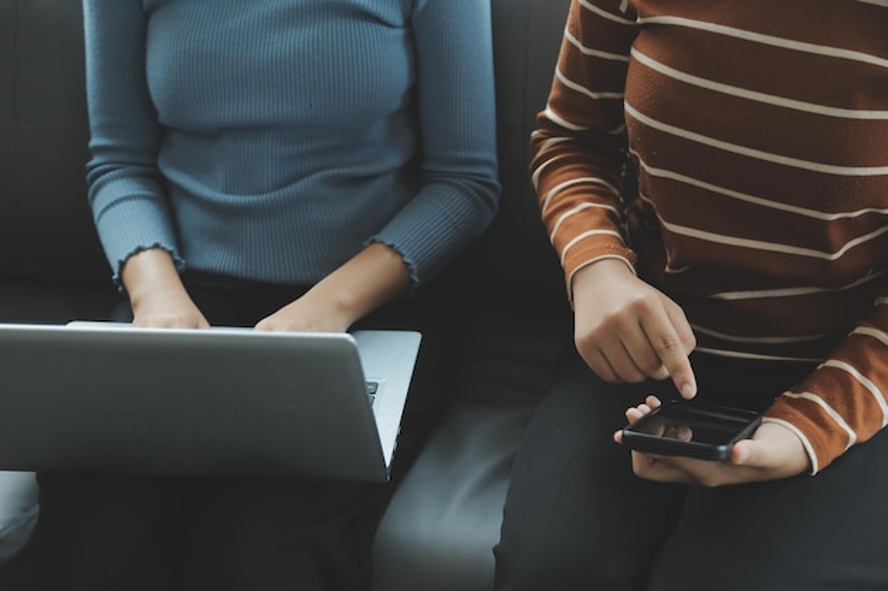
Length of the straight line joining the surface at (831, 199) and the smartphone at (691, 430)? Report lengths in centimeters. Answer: 26.4 centimeters
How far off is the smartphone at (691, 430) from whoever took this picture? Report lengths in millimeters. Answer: 1627 millimeters
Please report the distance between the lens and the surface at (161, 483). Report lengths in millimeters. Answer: 1845 millimeters
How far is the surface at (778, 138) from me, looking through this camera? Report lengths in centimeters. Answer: 169.1 centimeters
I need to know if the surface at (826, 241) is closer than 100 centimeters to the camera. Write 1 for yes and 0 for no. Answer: 0
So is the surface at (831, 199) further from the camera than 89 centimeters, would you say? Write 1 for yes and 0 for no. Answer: 1
